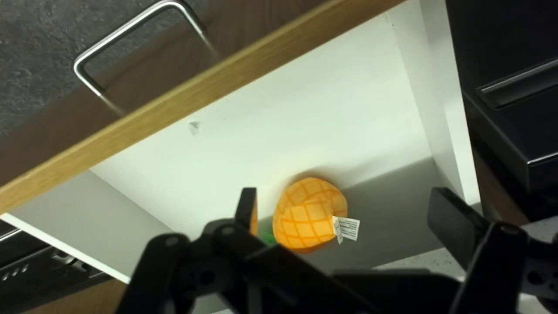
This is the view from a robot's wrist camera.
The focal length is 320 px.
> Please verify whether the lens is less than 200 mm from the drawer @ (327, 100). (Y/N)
N.
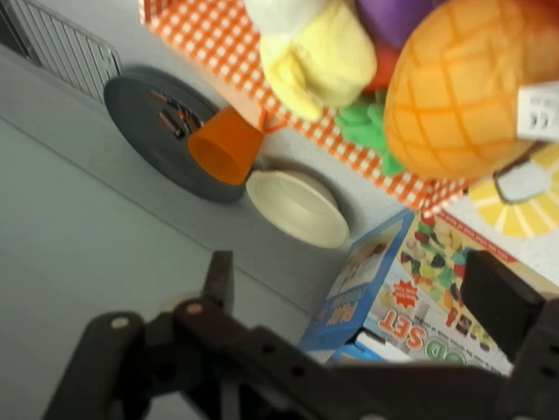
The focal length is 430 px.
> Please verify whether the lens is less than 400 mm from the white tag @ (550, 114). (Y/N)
Y.
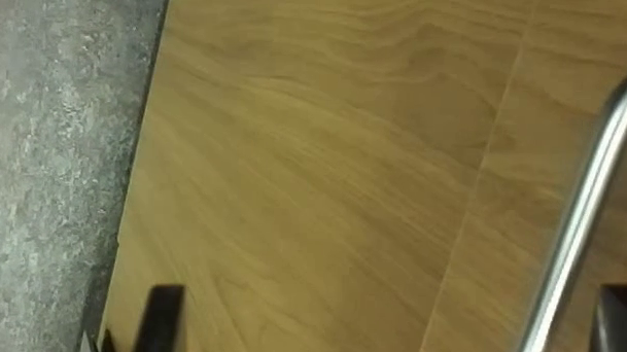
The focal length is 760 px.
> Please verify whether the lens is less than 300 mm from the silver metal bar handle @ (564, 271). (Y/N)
Y.
